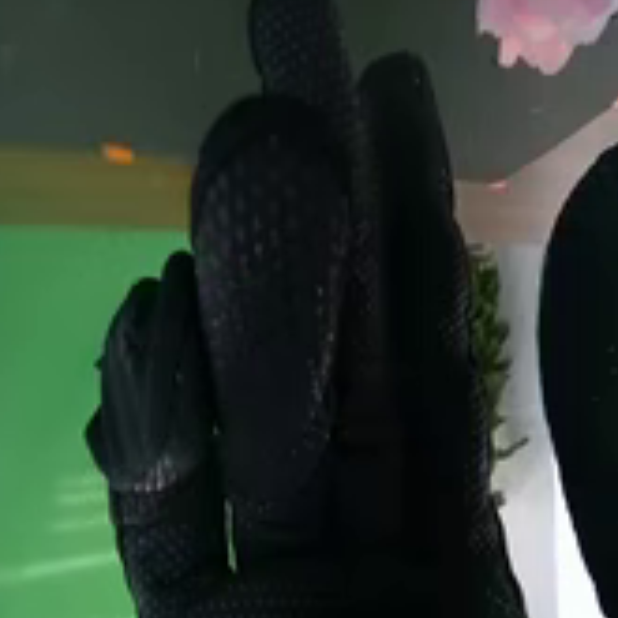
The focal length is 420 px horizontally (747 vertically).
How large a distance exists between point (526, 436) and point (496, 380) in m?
0.29

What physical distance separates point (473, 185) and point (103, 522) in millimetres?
1117

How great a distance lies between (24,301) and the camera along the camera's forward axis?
1107mm

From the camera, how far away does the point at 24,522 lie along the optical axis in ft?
3.57

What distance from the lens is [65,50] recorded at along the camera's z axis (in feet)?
0.65

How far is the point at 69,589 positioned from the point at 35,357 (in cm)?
35.5

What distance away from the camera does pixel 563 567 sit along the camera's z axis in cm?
251.1

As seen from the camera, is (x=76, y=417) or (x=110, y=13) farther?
(x=76, y=417)

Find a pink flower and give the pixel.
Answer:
(544,5)

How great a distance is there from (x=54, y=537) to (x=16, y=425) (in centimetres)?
18.8

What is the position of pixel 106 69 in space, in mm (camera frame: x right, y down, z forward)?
(-99, -66, 212)

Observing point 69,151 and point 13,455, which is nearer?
point 69,151

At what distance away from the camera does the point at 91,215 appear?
0.36m

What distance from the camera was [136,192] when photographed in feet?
1.09

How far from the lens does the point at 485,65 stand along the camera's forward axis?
0.22 metres

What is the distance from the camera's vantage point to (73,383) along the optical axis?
1130 mm

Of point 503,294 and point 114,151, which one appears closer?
point 114,151

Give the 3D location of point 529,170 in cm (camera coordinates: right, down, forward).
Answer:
(18.1, -6.4, 34.2)
